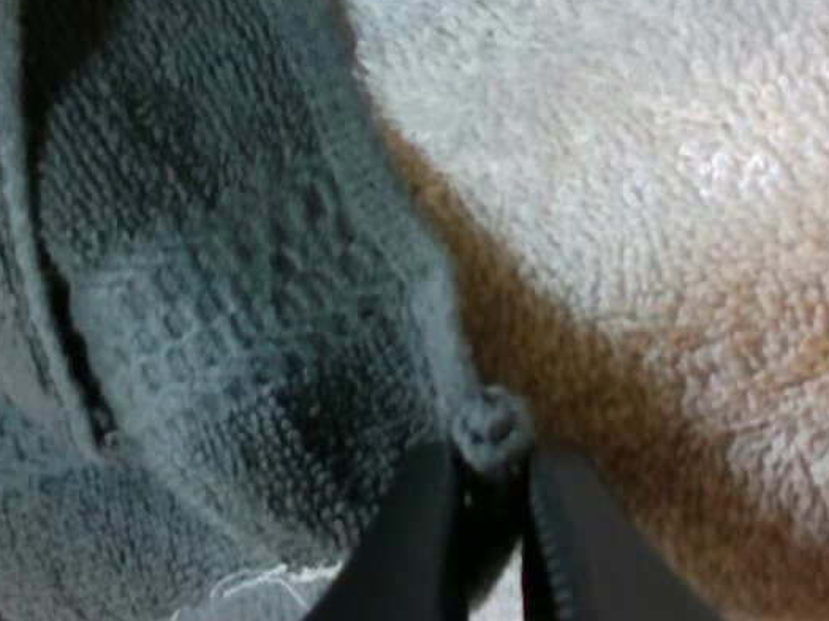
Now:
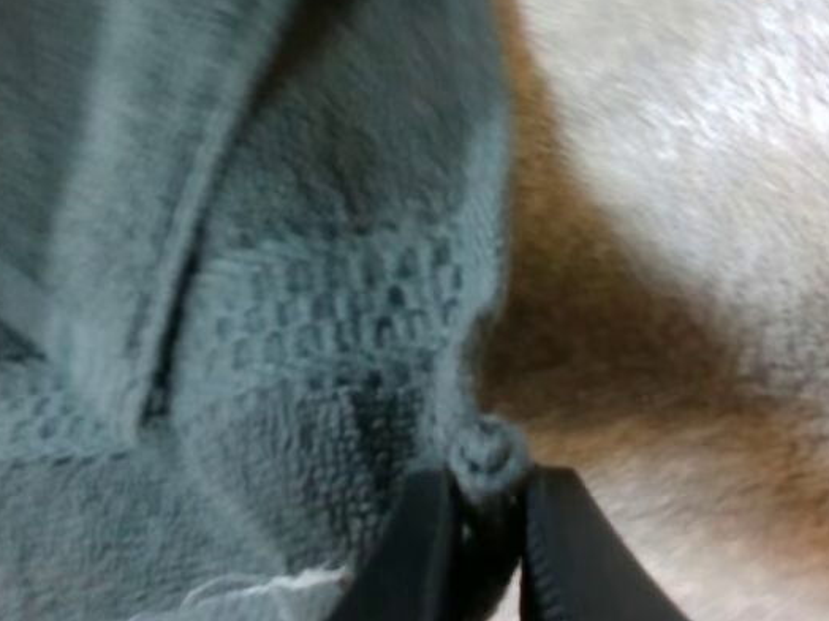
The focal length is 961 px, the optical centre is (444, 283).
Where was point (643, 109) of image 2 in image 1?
[440, 18]
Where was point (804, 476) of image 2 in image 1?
[701, 419]
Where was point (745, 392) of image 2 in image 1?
[617, 330]
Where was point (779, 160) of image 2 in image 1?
[599, 44]
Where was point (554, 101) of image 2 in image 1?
[349, 32]
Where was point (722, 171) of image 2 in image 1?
[541, 72]
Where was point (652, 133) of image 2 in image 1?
[454, 44]
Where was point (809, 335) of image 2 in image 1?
[673, 248]
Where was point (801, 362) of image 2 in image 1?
[671, 282]
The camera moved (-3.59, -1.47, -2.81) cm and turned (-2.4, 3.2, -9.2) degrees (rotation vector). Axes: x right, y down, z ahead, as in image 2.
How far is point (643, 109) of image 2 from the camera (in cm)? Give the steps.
Match in image 1: (440, 18)
Lens distortion: small
Without the rotation = (440, 18) rotated by (2.4, -3.2, 9.2) degrees = (432, -27)
Shift in x = 432 − 643 = -211 px
Pixels from centre = 432 − 444 = -12 px
Depth = (focal length × move right − pixels from centre × move ahead) / shift = (961 × (-3.59) − (-12) × (-2.81)) / (-211) = (-3449.99 − 33.72) / (-211) = -3483.71 / (-211) = 16.5 cm
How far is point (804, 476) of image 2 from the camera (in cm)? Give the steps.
Match in image 1: (701, 419)
Lens distortion: small
Without the rotation = (701, 419) rotated by (2.4, -3.2, 9.2) degrees = (622, 411)
Shift in x = 622 − 804 = -182 px
Pixels from centre = 622 − 444 = 178 px
Depth = (focal length × move right − pixels from centre × move ahead) / shift = (961 × (-3.59) − 178 × (-2.81)) / (-182) = (-3449.99 − (-500.18)) / (-182) = -2949.81 / (-182) = 16.2 cm
